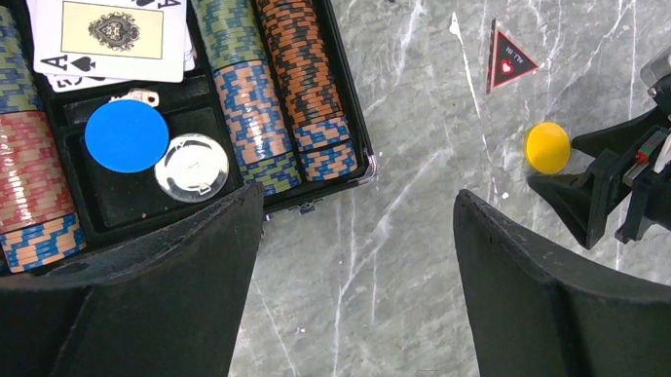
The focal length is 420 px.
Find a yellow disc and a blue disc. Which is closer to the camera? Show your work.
Yellow disc: at (546, 140), depth ~ 40.5 cm
Blue disc: at (128, 132), depth ~ 28.1 cm
Depths: 28.1 < 40.5
Closer to the camera: blue disc
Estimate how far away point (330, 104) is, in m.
0.301
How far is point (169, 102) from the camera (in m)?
0.304
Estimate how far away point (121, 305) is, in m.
0.066
